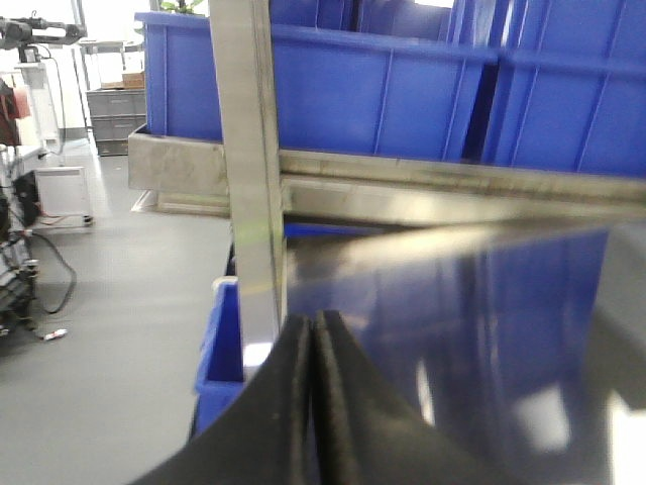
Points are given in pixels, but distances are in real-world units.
Euclidean distance point x=458, y=180 to point x=389, y=221:
0.12 meters
depth of point x=247, y=239:
0.63 meters
distance from point x=246, y=432 to point x=181, y=390:
1.61 meters
est. distance point x=247, y=239 to point x=621, y=158:
0.55 meters
deeper object, point x=181, y=390 vs point x=458, y=180:
Point x=181, y=390
